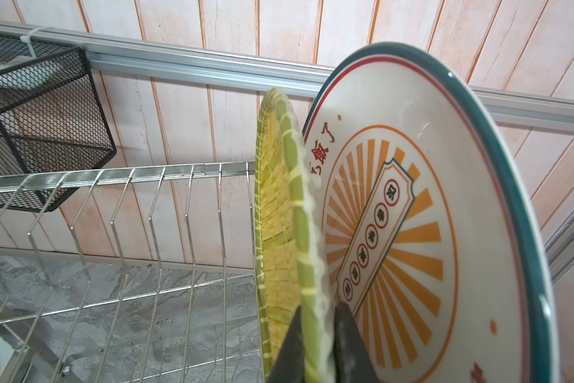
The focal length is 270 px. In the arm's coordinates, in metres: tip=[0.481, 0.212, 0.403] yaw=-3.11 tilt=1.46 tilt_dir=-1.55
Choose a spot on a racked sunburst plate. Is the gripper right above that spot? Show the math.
Racked sunburst plate: at (439, 275)
Where the gripper would land: (318, 318)
Error right in the image ≈ 0.040 m
Error up in the image ≈ 0.007 m
Image right, in the arm's axes = (cos(yaw), sin(yaw)) = (cos(-3.11), sin(-3.11)) = (-1.000, -0.032)
Image up, in the arm's axes = (-sin(yaw), cos(yaw)) = (0.032, -1.000)
Move = error right × image right + error up × image up = 0.040 × (-1.000, -0.032) + 0.007 × (0.032, -1.000) = (-0.040, -0.008) m
New position = tip + move = (0.481, 0.212) + (-0.040, -0.008) = (0.441, 0.204) m
Length of the move = √((-0.040)² + (-0.008)²) = 0.041 m
Lined up (within 0.02 m)? 0.041 ≥ 0.02, so no
